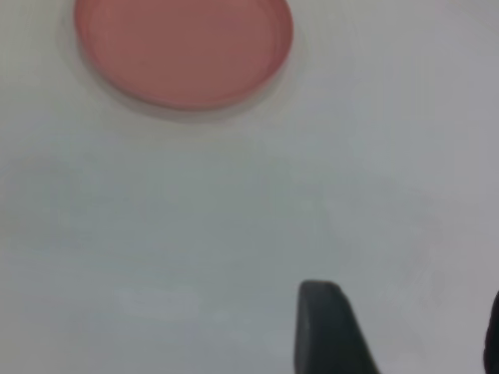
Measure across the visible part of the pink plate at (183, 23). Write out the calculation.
Real size ≈ 20.2 cm
Edges: (75, 10), (291, 41)
Size in pixels = √((291 - 75)² + (41 - 10)²) = 218 px
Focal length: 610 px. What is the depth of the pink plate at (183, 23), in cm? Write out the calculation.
Depth = focal length × real size / size in pixels = 610 × 20.2 / 218 = 56.5 cm
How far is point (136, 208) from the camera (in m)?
0.475
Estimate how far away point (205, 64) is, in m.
0.553
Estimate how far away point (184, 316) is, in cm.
43.3
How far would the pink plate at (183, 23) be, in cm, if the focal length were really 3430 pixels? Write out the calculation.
Depth = focal length × real size / size in pixels = 3430 × 20.2 / 218 = 317.8 cm
